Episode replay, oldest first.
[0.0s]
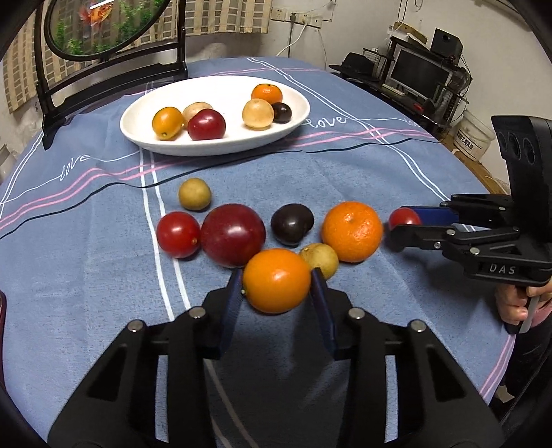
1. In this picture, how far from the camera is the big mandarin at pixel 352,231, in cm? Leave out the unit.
13.4
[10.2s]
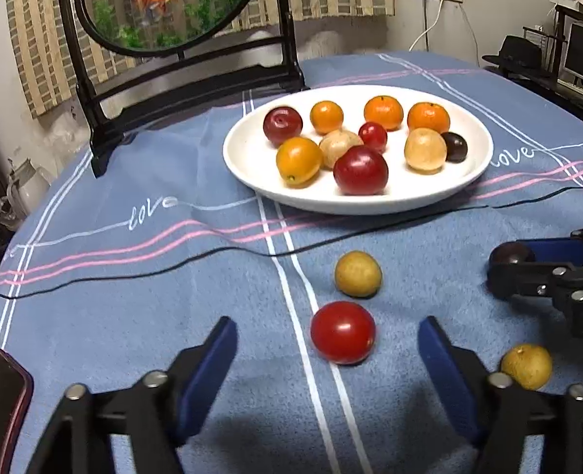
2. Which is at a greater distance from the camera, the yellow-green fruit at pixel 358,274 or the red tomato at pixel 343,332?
yellow-green fruit
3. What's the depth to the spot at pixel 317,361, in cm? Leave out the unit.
14.6
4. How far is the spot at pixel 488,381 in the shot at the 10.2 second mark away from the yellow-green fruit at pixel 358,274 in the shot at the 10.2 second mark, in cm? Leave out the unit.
10.1
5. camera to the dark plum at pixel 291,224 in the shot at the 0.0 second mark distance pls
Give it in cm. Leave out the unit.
14.3
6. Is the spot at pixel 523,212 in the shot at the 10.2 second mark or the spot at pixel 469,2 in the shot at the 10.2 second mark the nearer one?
spot at pixel 523,212 in the shot at the 10.2 second mark
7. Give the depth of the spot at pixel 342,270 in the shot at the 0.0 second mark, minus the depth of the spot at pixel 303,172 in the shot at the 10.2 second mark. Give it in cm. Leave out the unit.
-8.4
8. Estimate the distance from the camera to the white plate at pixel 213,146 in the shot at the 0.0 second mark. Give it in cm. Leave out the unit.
17.1
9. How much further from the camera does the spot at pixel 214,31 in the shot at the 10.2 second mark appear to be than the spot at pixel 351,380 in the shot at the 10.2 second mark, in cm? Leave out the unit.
23.3
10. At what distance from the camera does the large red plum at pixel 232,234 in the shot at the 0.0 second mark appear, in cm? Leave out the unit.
11.8
